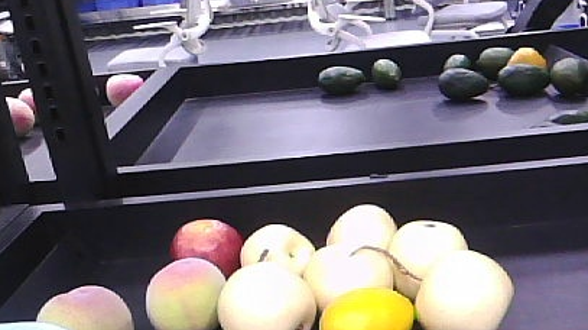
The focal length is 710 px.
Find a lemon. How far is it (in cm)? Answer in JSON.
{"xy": [366, 324], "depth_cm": 58.8}
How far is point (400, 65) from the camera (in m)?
1.581
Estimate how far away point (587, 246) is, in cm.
78.0
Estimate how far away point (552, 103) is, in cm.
130.9
